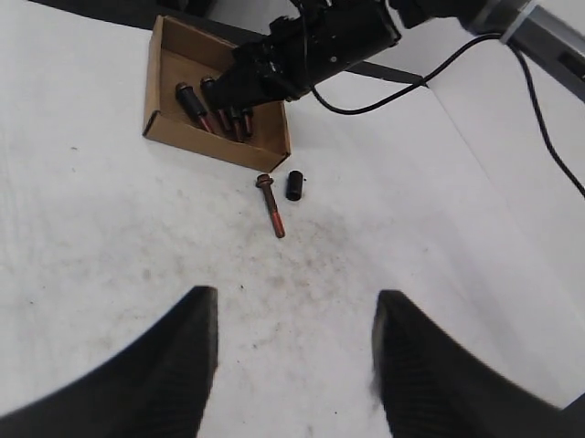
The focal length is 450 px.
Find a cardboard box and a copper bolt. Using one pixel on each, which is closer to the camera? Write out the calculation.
Cardboard box: pixel (186, 54), depth ≈ 55.2 cm
Copper bolt: pixel (265, 182), depth ≈ 49.3 cm
Compare the depths: 49.3 < 55.2
Answer: copper bolt
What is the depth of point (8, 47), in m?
0.42
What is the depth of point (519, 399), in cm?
7.1
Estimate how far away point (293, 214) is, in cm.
50.9
